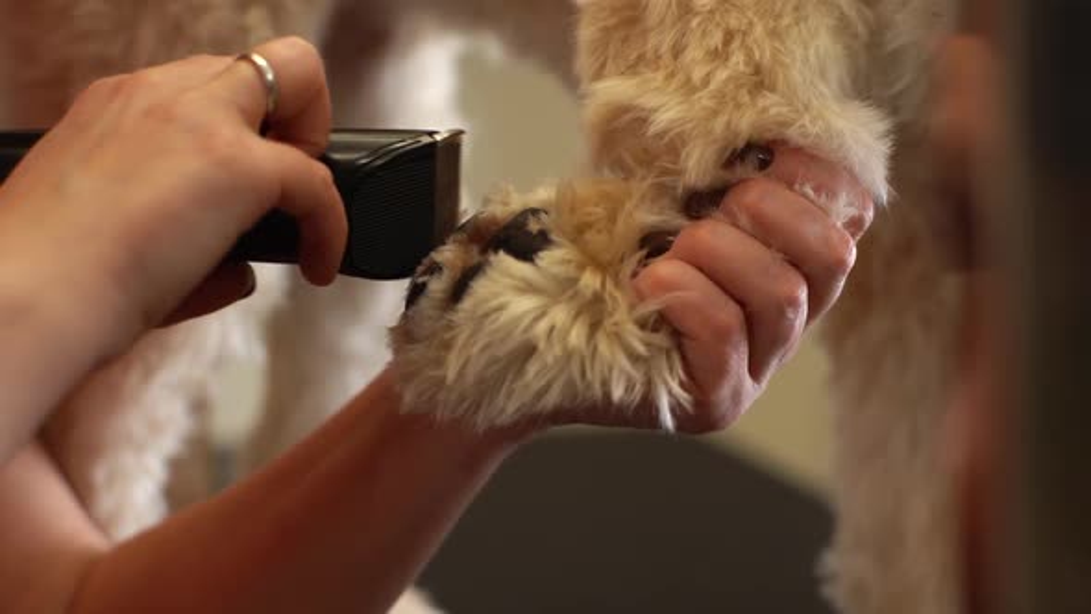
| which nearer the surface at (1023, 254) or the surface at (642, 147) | The surface at (1023, 254). |
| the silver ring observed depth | 59.5 cm. |
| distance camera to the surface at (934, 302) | 77.4 cm. |
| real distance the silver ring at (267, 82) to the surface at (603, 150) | 10.6 cm. |
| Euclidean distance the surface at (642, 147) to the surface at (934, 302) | 21.4 cm. |
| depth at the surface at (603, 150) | 61.7 cm. |
